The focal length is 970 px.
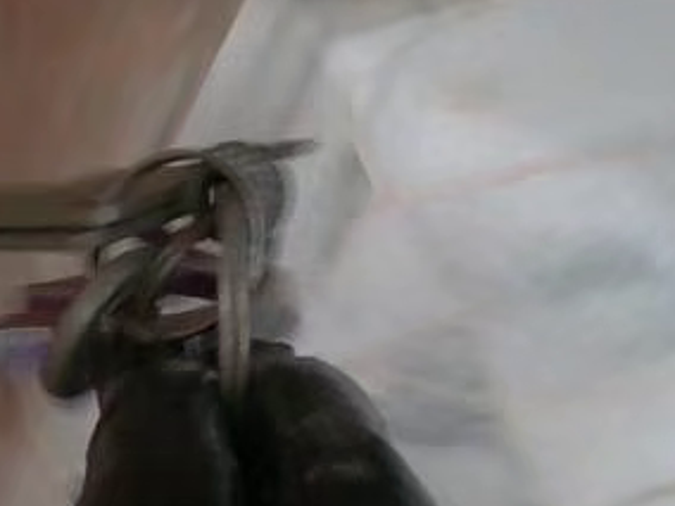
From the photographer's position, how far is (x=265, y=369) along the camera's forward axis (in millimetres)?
87

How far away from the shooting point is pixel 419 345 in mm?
686

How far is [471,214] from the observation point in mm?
693

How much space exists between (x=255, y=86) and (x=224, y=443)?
673mm

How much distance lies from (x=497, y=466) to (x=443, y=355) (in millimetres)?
85

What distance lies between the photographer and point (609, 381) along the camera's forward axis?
66.6 cm

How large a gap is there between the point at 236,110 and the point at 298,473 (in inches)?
26.61

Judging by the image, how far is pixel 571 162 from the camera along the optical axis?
69.0 centimetres

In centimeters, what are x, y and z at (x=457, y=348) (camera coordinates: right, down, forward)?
(8.2, 6.7, 68.2)

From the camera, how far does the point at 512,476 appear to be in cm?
66.6

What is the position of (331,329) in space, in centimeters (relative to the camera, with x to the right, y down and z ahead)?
(-0.6, 5.6, 69.6)

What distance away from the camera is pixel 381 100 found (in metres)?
0.716

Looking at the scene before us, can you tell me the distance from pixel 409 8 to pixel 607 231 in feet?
0.704

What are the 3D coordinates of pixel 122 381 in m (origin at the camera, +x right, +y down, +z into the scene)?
(-0.019, 0.012, 0.084)

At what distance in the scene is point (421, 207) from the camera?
2.293 feet

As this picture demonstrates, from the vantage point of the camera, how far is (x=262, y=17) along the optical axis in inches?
29.19

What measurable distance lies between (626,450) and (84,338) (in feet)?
2.027

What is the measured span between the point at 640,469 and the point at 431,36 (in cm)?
33.3
